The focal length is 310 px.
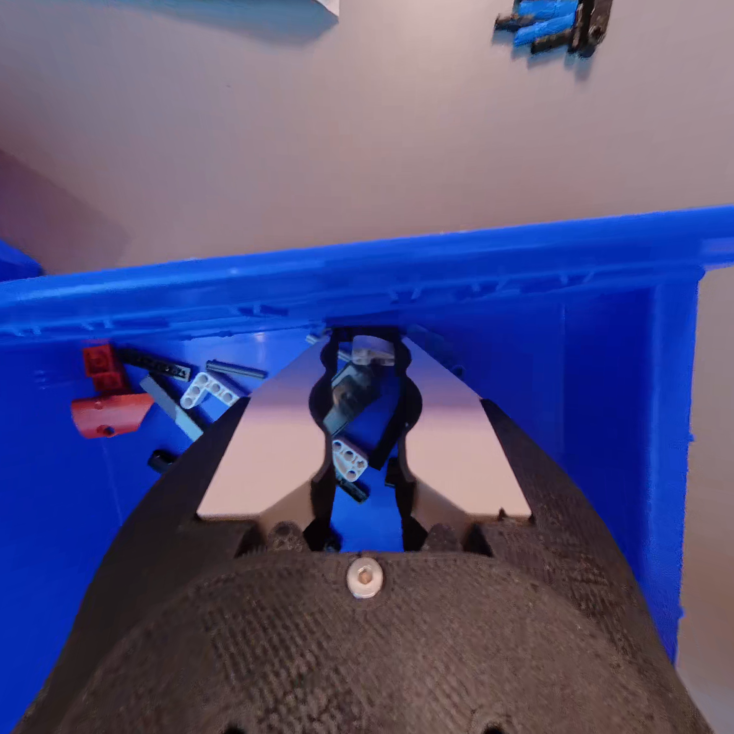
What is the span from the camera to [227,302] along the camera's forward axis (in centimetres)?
8.4

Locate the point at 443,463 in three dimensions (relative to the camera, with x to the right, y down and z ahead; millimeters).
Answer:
(18, 23, 74)

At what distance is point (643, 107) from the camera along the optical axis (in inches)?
5.61

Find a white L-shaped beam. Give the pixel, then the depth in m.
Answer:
(197, 388), 0.169 m

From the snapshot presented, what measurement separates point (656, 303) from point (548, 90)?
114 millimetres

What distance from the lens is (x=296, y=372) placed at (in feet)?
0.35

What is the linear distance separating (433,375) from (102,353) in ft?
0.58

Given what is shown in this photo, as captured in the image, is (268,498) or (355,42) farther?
(355,42)

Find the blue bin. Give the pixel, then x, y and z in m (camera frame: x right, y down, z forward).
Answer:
(357, 266), at (-0.002, -0.021, 0.064)

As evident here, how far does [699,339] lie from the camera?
156mm

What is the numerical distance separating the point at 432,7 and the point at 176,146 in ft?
0.45

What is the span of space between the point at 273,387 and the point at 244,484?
0.04 metres

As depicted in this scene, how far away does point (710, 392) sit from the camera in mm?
160

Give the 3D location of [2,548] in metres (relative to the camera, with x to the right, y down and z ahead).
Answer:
(-0.159, 0.079, 0.135)

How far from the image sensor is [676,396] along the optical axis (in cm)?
11.2

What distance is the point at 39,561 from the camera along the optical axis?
14.7cm

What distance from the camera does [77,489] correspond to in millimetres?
166

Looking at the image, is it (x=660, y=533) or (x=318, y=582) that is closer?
(x=318, y=582)

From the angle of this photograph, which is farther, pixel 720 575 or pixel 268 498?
pixel 720 575
